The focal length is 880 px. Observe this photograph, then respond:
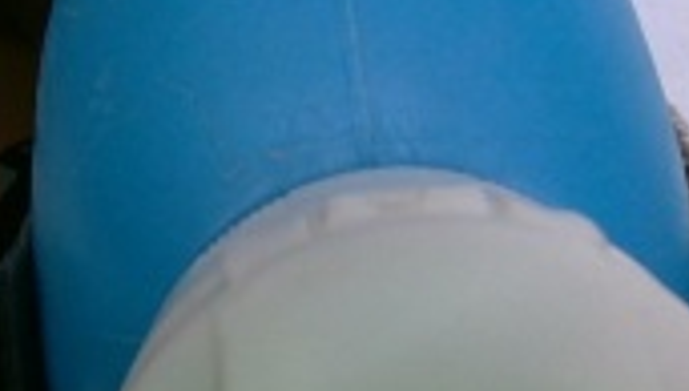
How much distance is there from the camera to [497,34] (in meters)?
0.079

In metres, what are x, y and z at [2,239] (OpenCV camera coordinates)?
(-0.034, 0.004, 0.084)

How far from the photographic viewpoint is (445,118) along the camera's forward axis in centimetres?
7.4

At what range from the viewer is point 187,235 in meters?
0.072

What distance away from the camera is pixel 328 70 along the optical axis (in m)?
0.074

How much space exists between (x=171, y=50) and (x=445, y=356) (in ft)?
0.126

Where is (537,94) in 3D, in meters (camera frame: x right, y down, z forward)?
(0.017, -0.009, 0.079)

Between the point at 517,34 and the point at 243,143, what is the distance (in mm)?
27

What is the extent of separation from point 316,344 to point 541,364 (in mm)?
14

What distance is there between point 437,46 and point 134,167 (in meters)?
0.028

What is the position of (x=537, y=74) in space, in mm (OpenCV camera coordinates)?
(17, -11, 80)

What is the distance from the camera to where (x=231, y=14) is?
0.077 metres

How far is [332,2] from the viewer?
0.076 metres

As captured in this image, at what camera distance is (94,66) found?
80 mm

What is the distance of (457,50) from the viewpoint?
0.077m

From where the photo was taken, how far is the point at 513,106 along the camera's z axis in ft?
0.253

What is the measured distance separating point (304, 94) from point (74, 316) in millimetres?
29
